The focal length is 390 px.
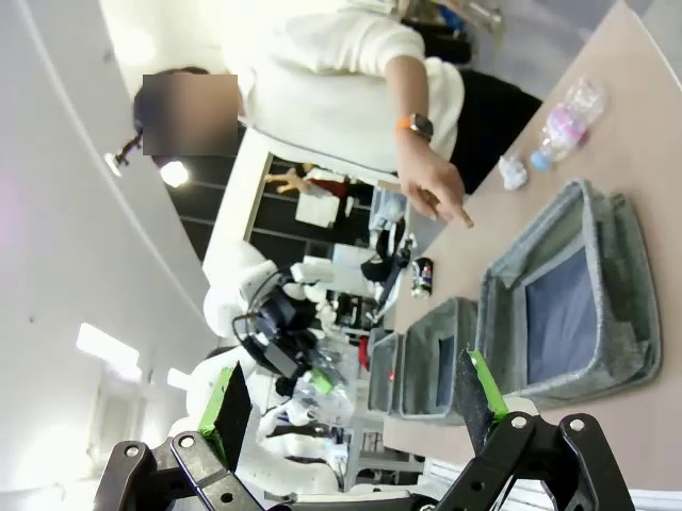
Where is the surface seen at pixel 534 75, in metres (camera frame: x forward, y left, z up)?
(2.016, -1.227, 1.214)

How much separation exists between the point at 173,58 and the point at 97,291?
245.0 cm

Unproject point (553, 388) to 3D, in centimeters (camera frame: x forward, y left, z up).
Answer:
(33.2, -21.2, -11.7)

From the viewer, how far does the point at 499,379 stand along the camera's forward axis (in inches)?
21.30

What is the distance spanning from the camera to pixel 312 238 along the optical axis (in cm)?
659.7

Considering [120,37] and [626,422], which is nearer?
[626,422]

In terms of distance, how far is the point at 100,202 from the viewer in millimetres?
2260

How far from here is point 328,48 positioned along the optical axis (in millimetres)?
721

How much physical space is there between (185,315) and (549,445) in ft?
15.486

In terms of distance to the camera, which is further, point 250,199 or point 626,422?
point 250,199

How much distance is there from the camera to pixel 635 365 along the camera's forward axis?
282mm

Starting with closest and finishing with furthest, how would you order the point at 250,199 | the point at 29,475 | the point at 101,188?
the point at 29,475 → the point at 101,188 → the point at 250,199

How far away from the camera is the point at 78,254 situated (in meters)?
2.072

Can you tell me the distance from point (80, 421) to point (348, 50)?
2682 mm

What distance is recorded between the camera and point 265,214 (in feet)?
21.448

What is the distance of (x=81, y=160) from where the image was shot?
75.85 inches

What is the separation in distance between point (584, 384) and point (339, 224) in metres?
6.372

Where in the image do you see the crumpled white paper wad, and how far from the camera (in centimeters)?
(512, 171), 63.0 centimeters
